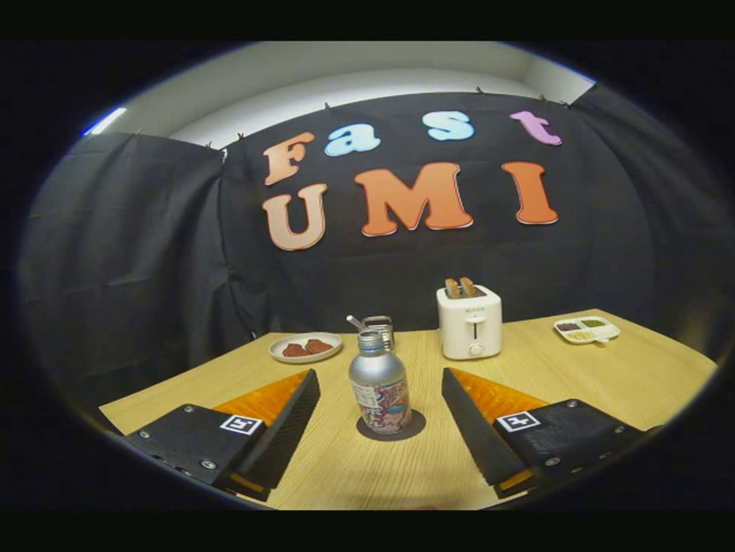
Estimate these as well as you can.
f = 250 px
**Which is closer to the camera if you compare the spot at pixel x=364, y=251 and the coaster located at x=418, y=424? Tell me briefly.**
The coaster located at x=418, y=424.

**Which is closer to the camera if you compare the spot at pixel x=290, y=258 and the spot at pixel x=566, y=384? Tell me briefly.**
The spot at pixel x=566, y=384.

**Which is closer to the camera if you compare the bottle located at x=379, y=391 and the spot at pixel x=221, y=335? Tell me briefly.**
The bottle located at x=379, y=391.

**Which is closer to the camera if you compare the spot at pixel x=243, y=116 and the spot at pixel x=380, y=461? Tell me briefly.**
The spot at pixel x=380, y=461.

